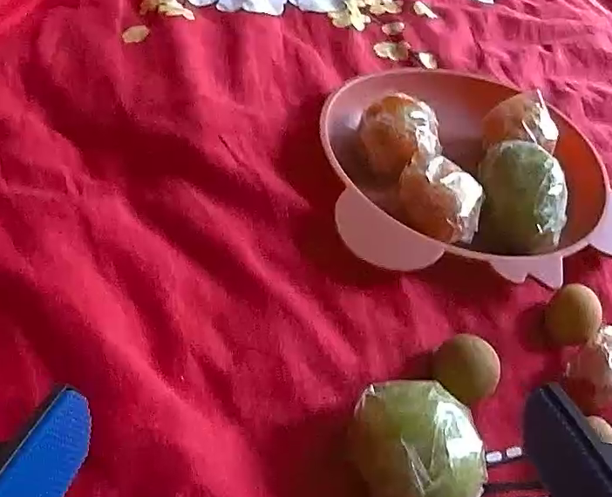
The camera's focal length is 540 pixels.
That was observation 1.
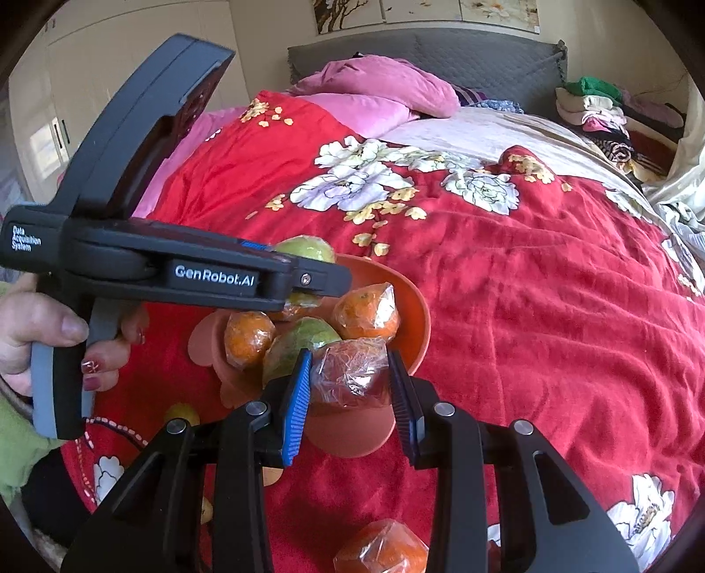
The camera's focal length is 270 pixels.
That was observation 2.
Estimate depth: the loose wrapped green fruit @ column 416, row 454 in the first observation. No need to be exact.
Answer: 15 centimeters.
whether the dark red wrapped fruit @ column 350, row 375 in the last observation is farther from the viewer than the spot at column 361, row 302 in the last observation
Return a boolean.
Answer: False
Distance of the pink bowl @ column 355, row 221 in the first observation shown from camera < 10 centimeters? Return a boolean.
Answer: False
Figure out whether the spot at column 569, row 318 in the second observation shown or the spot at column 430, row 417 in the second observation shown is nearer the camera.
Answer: The spot at column 430, row 417 in the second observation shown.
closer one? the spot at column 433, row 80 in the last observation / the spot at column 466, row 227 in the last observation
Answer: The spot at column 466, row 227 in the last observation.
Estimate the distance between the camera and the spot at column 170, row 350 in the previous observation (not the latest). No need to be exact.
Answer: 18 centimeters.
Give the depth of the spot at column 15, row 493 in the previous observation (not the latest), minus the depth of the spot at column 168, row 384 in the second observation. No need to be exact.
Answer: -9 centimeters.
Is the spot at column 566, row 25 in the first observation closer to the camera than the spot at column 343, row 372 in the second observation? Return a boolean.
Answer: False
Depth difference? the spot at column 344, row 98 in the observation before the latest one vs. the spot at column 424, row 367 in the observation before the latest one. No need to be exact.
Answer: 7 centimeters.
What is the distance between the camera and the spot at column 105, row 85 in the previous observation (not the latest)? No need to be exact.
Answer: 25 centimeters.
